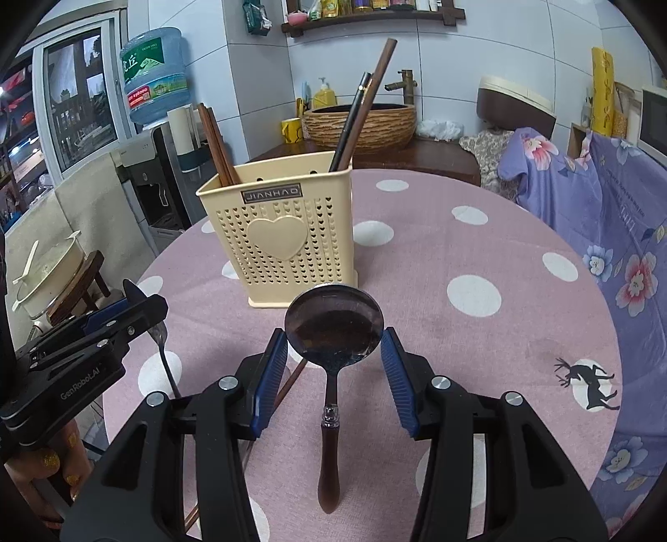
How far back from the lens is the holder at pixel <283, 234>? Estimated at 22.7 cm.
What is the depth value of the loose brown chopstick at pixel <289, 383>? I'd estimate 21.9 cm.
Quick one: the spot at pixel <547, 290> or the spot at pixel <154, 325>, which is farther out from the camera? That would be the spot at pixel <547, 290>.
